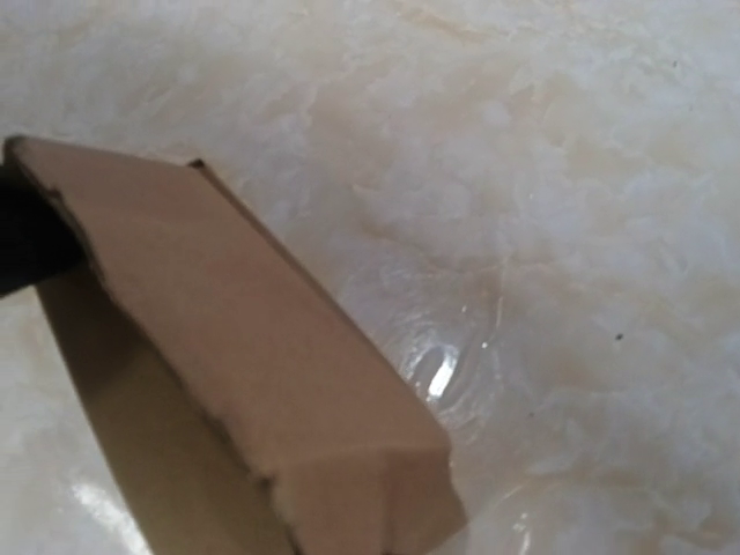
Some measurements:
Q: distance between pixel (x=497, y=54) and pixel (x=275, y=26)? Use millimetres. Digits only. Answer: 130
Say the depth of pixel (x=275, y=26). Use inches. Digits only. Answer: 12.9
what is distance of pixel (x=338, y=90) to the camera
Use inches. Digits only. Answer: 11.7
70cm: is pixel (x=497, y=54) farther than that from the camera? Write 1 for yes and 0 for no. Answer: 0
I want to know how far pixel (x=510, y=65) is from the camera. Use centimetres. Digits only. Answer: 28.9
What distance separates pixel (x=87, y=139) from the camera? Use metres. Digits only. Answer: 0.313
